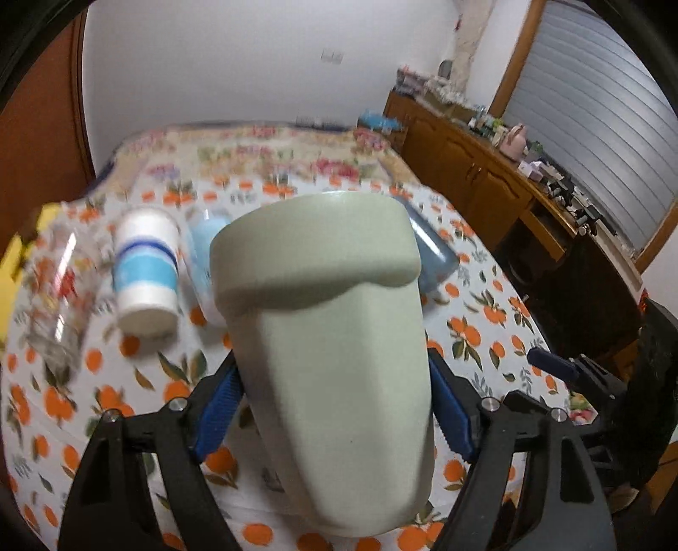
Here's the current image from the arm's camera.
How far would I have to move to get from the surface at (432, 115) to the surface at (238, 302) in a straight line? 196.3cm.
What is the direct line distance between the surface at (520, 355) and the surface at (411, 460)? 27.4cm.
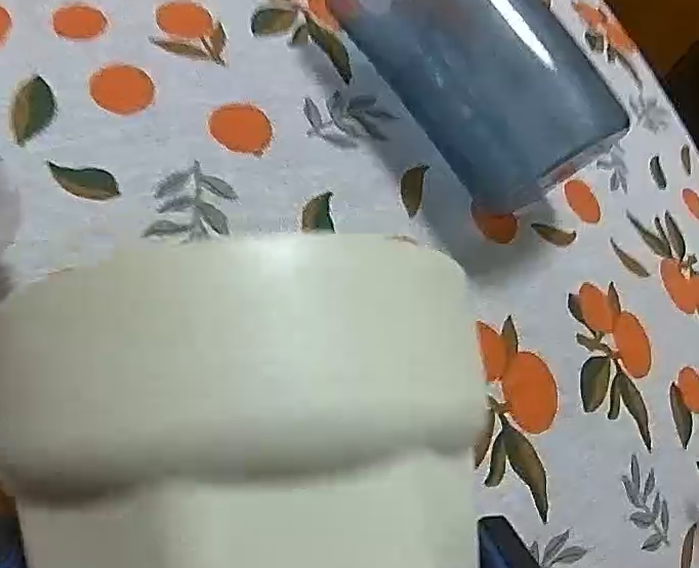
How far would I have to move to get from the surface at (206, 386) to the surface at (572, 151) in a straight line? 14.7cm.
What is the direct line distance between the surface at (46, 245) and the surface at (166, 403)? 10.2cm.
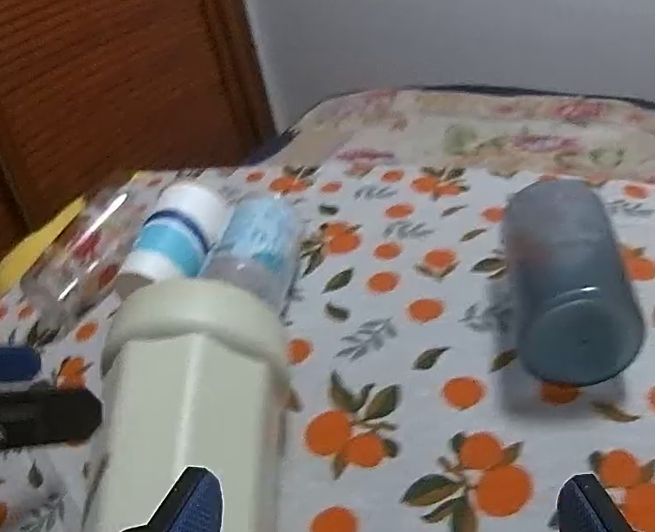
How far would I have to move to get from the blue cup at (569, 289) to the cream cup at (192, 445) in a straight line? 16.7cm.
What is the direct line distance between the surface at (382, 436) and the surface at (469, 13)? 213.4cm.
